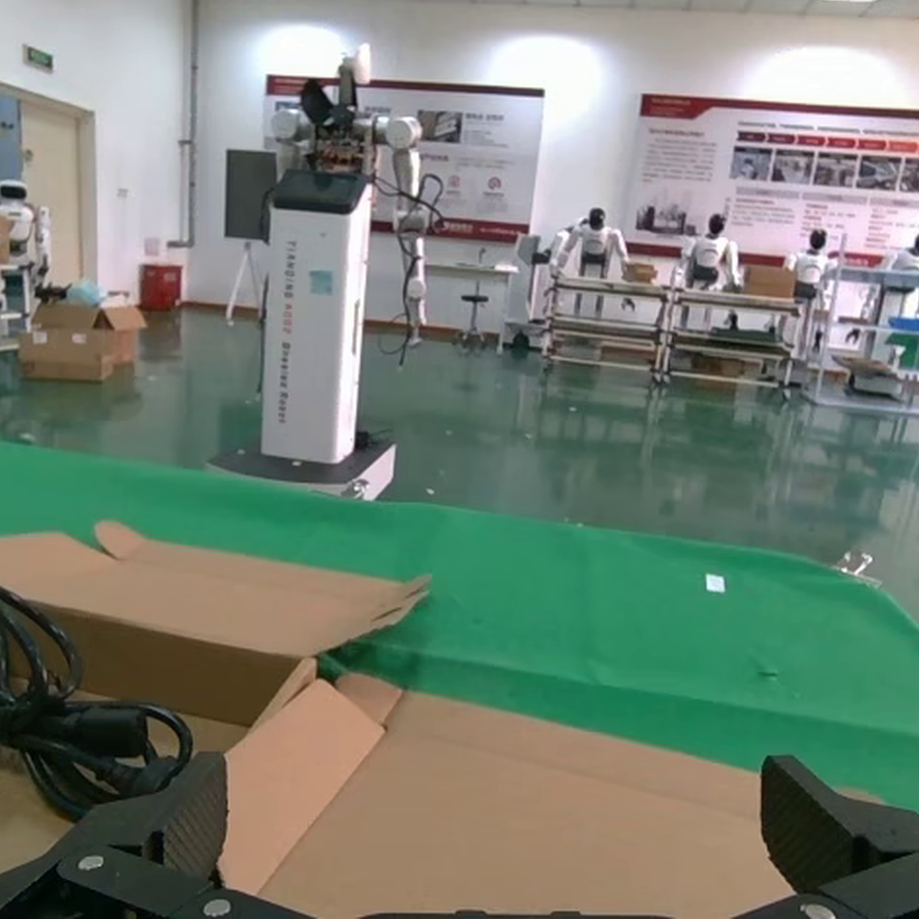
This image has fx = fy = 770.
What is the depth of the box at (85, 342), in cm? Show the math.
Actual size ≈ 71.3 cm
Edges: (20, 340), (135, 344)
Apparent size = √((135 − 20)² + (344 − 340)²) = 115 px
Distance from the camera = focal length × actual size / apparent size = 770 × 71.3 / 115 = 477.4 cm
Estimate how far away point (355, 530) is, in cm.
76.2
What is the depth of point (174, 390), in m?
4.636
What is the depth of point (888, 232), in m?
5.983
